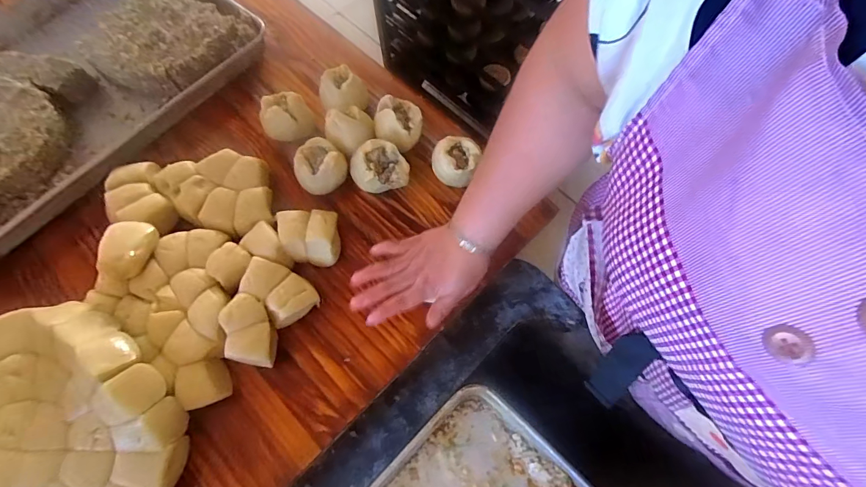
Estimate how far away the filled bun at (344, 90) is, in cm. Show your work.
Endpoints: (318, 90), (368, 90)
Actual size ≈ 7.9 cm
Size in the image = 368 - 318 = 50 px
Focal length ≈ 390 px
Distance = focal length * actual size / size in the image = 390 * 7.9 / 50 = 61.6 cm
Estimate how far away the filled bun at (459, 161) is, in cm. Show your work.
Endpoints: (455, 135), (455, 188)
Actual size ≈ 7.7 cm
Size in the image = 188 - 135 = 53 px
Distance = focal length * actual size / size in the image = 390 * 7.7 / 53 = 56.7 cm
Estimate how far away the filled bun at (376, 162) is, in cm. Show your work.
Endpoints: (349, 166), (409, 166)
Actual size ≈ 8.8 cm
Size in the image = 409 - 349 = 60 px
Distance = focal length * actual size / size in the image = 390 * 8.8 / 60 = 57.2 cm
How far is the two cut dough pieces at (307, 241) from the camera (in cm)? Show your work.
Endpoints: (279, 238), (340, 238)
Actual size ≈ 8.6 cm
Size in the image = 340 - 279 = 61 px
Distance = focal length * actual size / size in the image = 390 * 8.6 / 61 = 55.0 cm
